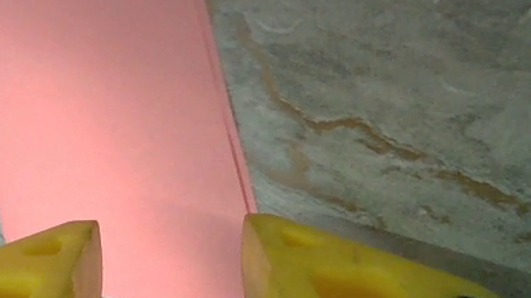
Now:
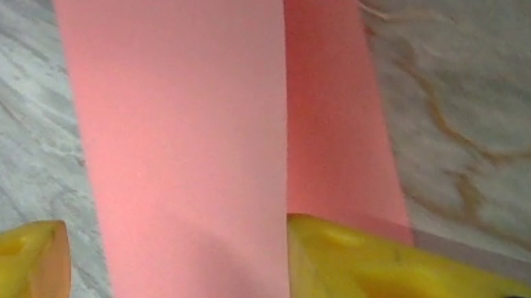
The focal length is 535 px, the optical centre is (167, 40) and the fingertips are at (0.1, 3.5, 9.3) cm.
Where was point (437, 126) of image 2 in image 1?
[270, 96]
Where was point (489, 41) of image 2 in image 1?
[309, 16]
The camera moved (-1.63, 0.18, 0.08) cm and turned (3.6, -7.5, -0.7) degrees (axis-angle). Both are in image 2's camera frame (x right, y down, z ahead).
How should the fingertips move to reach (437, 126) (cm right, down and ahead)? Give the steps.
In image 1: (270, 96)
Lens distortion: small
With the camera's turn undone = (270, 96) rotated by (-3.6, 7.5, 0.7) degrees = (345, 135)
Parallax in x = 345 - 437 = -92 px
Pixels from centre = 345 - 167 = 178 px
Depth = (focal length × move right - pixels from centre × move ahead) / parallax = (535 × (-1.63) - 178 × 0.08) / (-92) = (-872.05 - 14.24) / (-92) = -886.29 / (-92) = 9.6 cm
Right of the camera = (x - centre x) × depth / focal length = (437 - 167) × 9.6 / 535 = 4.8 cm
Down from the camera = (y - centre y) × depth / focal length = (126 - 40) × 9.6 / 535 = 1.5 cm
From the fingertips = (right, down, depth) - fingertips = (4.8, 1.5, 9.6) - (0.1, 3.5, 9.3) = (4.7, -2.0, 0.3) cm
Is that point where the fingertips would close? maybe
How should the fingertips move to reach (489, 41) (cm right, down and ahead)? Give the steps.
In image 1: (309, 16)
Lens distortion: small
With the camera's turn undone = (309, 16) rotated by (-3.6, 7.5, 0.7) degrees = (387, 52)
Parallax in x = 387 - 489 = -102 px
Pixels from centre = 387 - 167 = 220 px
Depth = (focal length × move right - pixels from centre × move ahead) / parallax = (535 × (-1.63) - 220 × 0.08) / (-102) = (-872.05 - 17.6) / (-102) = -889.65 / (-102) = 8.7 cm
Right of the camera = (x - centre x) × depth / focal length = (489 - 167) × 8.7 / 535 = 5.2 cm
Down from the camera = (y - centre y) × depth / focal length = (41 - 40) × 8.7 / 535 = 0.0 cm
From the fingertips = (right, down, depth) - fingertips = (5.2, 0.0, 8.7) - (0.1, 3.5, 9.3) = (5.1, -3.5, -0.6) cm
Is that point where the fingertips would close? no
